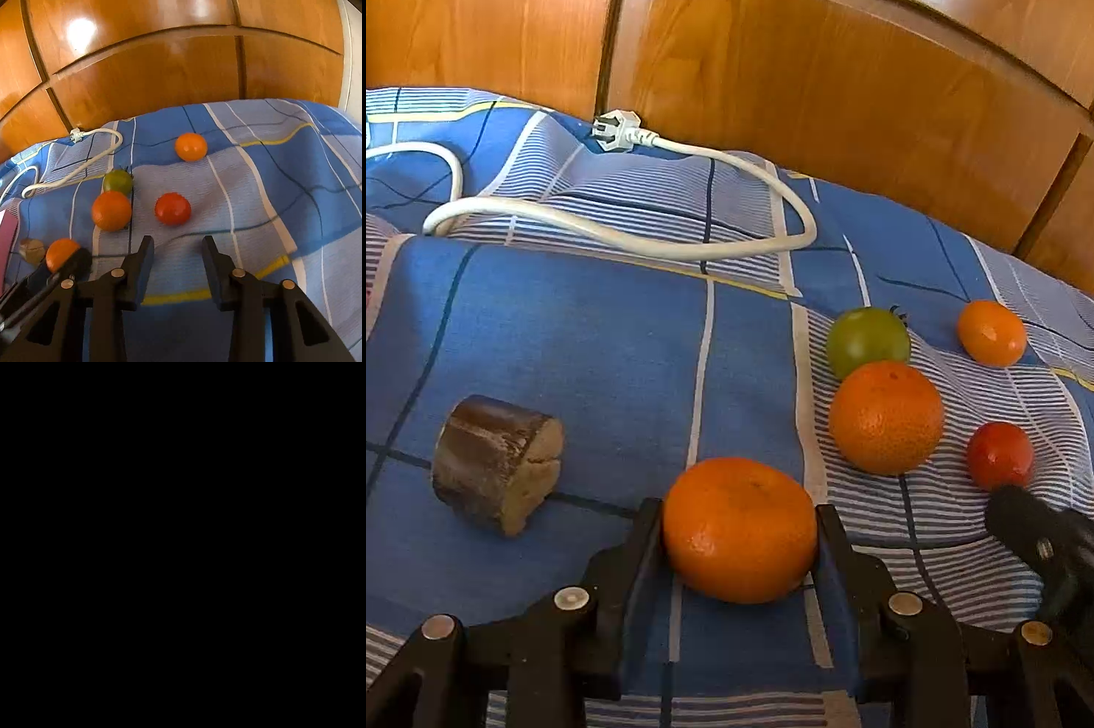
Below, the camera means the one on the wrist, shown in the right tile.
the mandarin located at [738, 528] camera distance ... 98 mm
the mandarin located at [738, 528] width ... 37 mm
